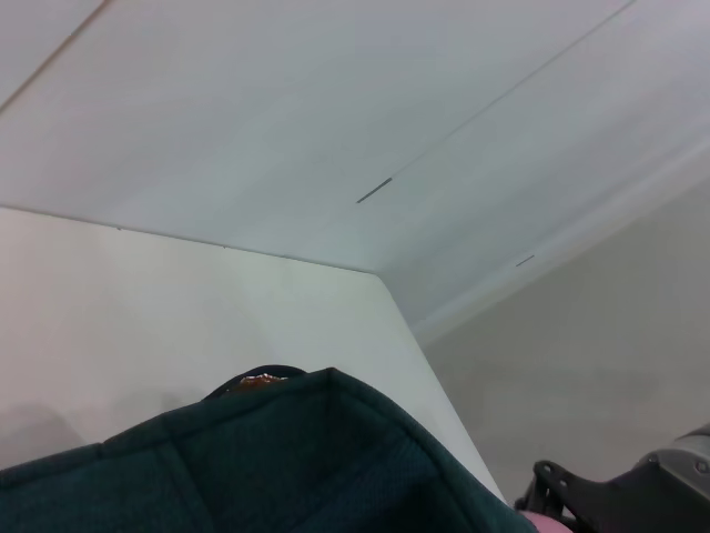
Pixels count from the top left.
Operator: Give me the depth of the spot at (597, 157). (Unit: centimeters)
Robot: 90.4 centimetres
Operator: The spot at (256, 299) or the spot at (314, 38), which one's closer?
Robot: the spot at (314, 38)
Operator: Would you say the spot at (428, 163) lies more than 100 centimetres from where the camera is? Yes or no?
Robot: no
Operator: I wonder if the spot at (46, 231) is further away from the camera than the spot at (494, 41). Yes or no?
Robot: no
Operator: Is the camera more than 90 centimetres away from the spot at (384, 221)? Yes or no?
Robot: no
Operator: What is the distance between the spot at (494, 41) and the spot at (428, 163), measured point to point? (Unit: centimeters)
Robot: 16.7 centimetres
